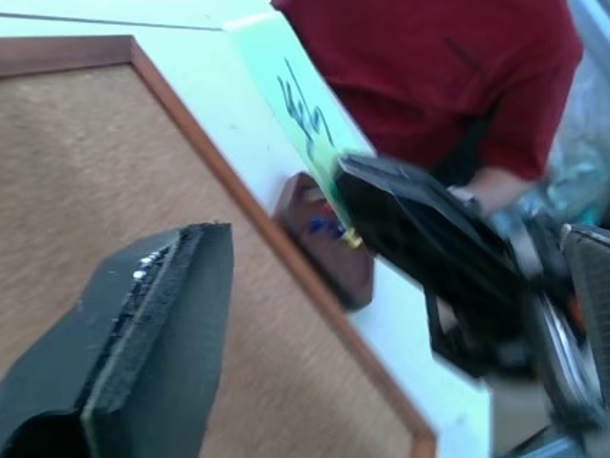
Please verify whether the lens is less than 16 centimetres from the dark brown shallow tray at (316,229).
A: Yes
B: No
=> B
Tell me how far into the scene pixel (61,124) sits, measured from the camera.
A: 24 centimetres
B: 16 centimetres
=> A
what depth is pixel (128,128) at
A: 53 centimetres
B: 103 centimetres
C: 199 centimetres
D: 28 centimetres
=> D
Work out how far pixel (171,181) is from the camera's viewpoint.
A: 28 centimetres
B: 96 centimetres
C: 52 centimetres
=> A
